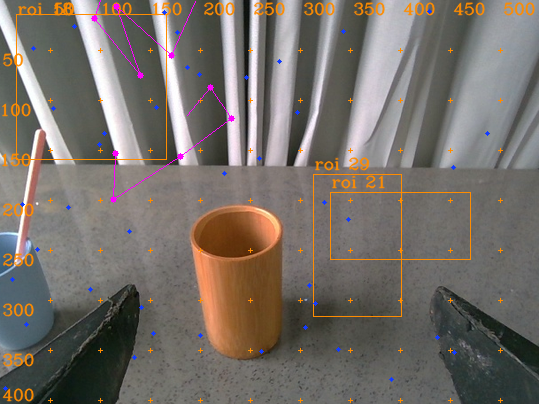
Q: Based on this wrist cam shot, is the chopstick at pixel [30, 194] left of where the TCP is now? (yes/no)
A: yes
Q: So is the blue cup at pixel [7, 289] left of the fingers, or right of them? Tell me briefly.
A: Going by the photo, left.
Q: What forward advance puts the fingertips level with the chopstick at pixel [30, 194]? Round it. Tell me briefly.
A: 0.22 m.
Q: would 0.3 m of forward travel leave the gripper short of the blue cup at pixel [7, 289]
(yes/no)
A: no
